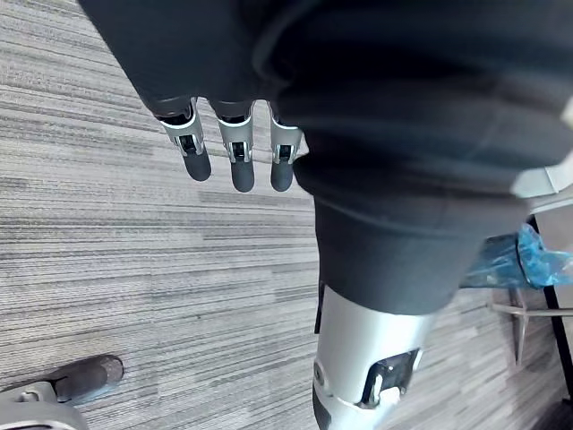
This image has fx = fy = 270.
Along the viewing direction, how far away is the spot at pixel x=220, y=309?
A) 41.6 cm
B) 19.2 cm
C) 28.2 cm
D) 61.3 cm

D

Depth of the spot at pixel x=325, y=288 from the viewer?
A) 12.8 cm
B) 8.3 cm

B

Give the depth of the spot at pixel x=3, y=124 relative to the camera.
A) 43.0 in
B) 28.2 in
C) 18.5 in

C

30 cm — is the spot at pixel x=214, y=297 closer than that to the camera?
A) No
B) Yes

A

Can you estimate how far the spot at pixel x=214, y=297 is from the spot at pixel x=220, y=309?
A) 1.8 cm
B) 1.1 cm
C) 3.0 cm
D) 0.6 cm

C

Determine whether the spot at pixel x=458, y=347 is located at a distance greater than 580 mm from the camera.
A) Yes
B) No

A

